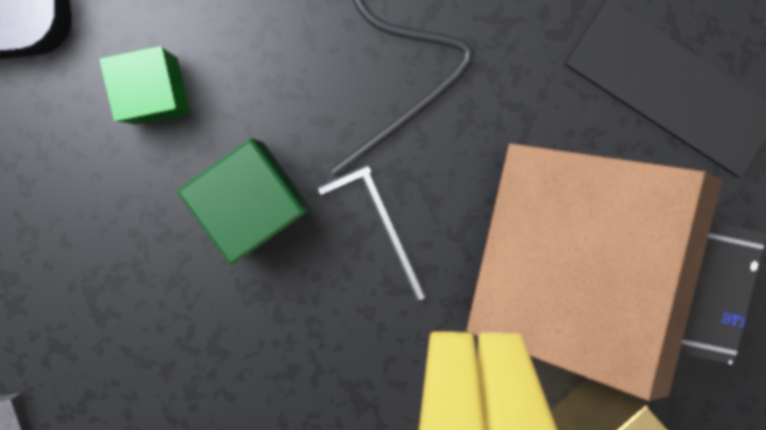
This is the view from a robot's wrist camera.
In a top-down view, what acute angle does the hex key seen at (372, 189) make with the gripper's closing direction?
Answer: 65 deg.
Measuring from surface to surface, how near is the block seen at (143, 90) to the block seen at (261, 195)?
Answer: 2.9 cm.
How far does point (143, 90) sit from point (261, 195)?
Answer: 6.7 cm.
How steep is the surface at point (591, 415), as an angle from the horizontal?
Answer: 90 deg.
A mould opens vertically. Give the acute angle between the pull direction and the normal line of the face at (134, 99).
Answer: 0 deg.
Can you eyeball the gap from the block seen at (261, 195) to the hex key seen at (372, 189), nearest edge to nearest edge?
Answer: 0.7 cm.
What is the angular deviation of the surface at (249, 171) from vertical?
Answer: 90 deg.
